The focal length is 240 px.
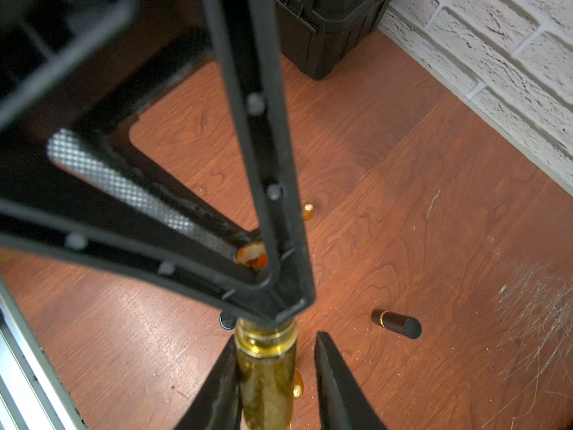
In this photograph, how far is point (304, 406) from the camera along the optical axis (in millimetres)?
300

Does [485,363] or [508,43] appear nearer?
[485,363]

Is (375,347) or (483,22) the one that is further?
(483,22)

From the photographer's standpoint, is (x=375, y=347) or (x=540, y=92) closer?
(x=375, y=347)

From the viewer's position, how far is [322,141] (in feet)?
1.28

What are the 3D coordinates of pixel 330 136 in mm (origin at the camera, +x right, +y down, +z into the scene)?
(70, -120, 394)

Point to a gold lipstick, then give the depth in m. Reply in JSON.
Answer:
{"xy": [267, 376], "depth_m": 0.075}

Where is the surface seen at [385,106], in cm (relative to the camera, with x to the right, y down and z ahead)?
(16.9, -17.4, 41.4)

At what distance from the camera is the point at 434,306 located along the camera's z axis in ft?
1.11

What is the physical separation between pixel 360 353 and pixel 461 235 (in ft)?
0.73

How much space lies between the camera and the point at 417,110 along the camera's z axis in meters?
0.42

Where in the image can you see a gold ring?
(267, 335)

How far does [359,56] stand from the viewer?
43.7cm

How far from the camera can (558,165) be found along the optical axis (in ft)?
1.35

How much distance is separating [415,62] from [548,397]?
1.656ft

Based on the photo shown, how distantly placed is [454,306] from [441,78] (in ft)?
1.25

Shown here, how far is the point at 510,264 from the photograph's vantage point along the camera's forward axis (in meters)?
0.36

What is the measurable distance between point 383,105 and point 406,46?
158mm

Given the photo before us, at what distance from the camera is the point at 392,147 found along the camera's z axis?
0.40 meters
